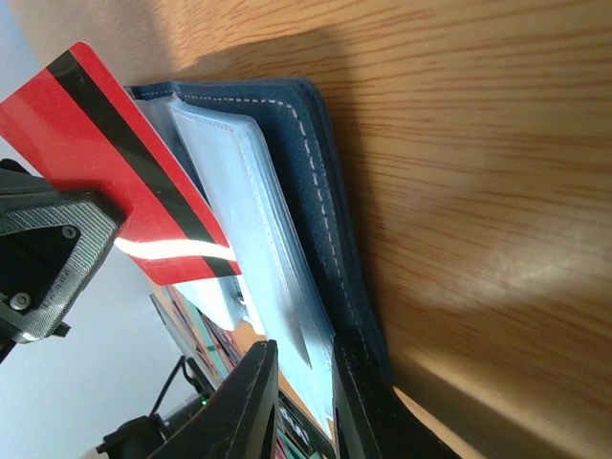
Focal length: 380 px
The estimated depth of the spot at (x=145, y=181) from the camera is 12.6 cm.
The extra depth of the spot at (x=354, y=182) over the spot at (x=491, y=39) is 2.9 cm.
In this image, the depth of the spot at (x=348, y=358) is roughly 7.9 cm.
